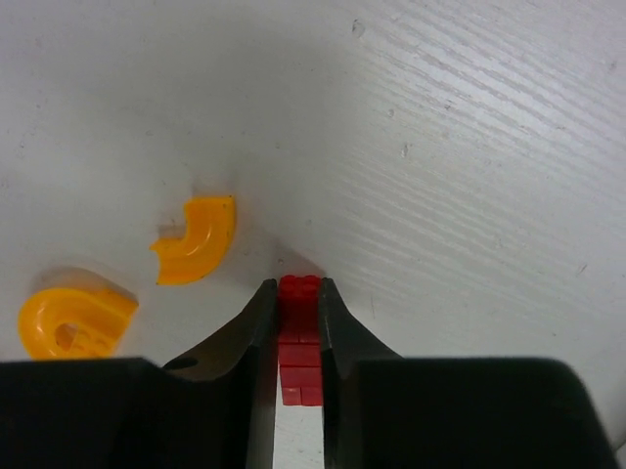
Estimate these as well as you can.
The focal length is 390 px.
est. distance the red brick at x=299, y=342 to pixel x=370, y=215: 53 mm.
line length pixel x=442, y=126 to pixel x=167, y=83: 93 mm.
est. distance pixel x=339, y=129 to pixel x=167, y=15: 66 mm.
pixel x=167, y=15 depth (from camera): 121 mm.
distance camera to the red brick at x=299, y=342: 141 mm.
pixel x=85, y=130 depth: 136 mm.
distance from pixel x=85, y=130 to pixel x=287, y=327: 101 mm.
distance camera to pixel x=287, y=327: 139 mm.
